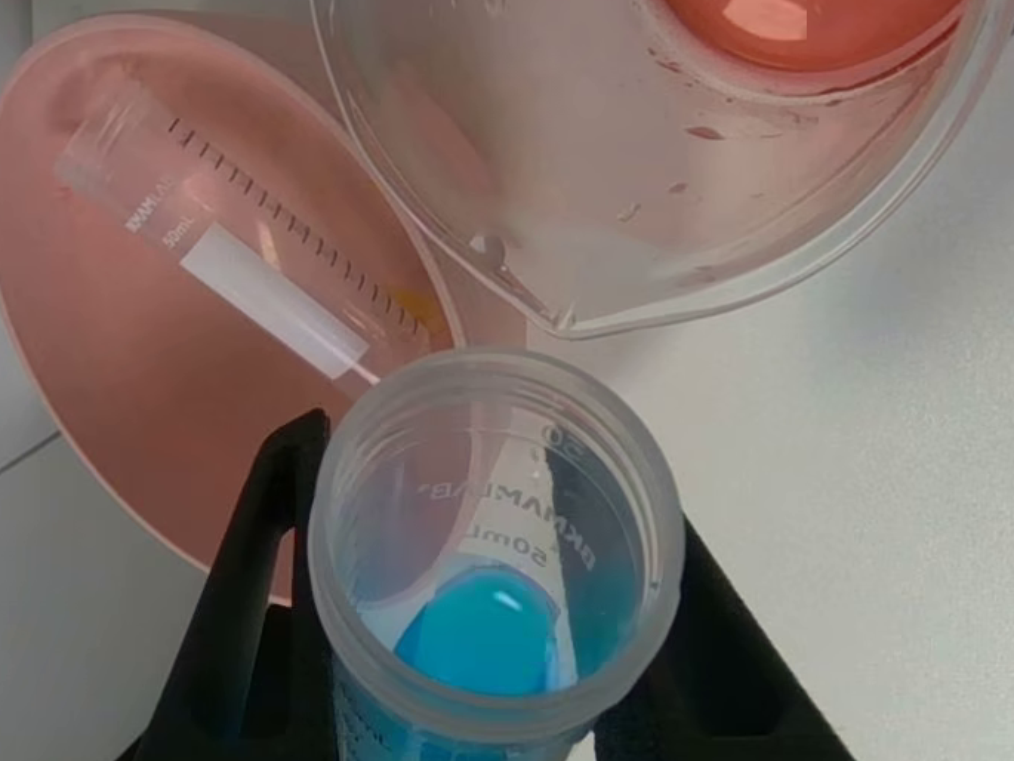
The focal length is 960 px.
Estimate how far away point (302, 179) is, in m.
0.245
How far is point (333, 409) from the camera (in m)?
0.293
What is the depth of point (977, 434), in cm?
21.4
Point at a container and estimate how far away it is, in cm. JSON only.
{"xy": [662, 145], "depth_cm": 16.6}
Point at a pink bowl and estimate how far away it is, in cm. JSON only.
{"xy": [131, 394], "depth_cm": 28.7}
